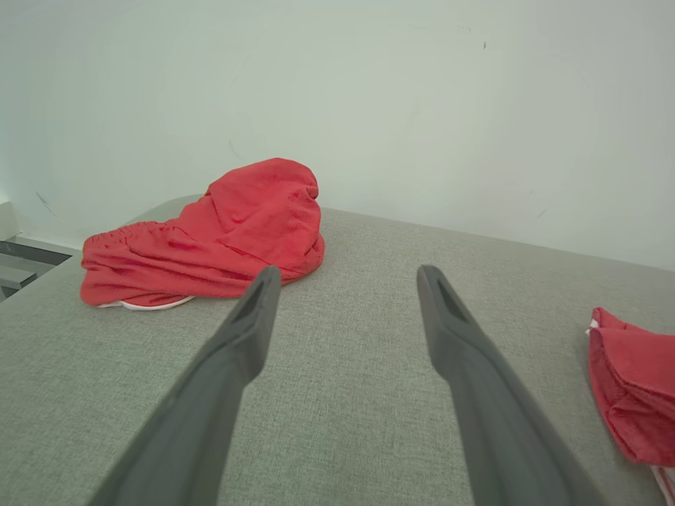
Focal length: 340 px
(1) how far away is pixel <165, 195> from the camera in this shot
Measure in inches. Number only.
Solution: 28.5
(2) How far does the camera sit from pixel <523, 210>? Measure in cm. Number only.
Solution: 61.8
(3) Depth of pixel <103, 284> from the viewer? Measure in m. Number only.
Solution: 0.265
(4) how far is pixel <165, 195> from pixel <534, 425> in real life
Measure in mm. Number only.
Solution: 788
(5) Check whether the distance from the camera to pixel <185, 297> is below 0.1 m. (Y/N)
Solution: N
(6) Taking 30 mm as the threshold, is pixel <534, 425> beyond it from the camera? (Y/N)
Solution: Y
